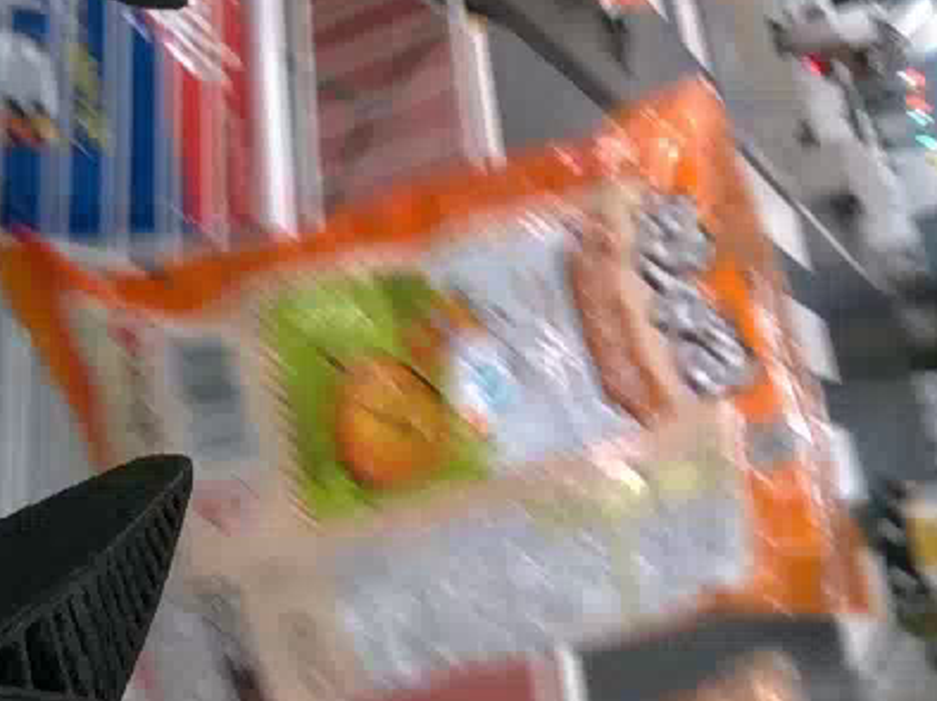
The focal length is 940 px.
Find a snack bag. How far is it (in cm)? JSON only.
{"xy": [488, 417], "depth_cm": 24.5}
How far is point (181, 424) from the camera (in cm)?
25.9
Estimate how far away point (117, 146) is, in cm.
36.5
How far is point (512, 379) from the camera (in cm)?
24.8
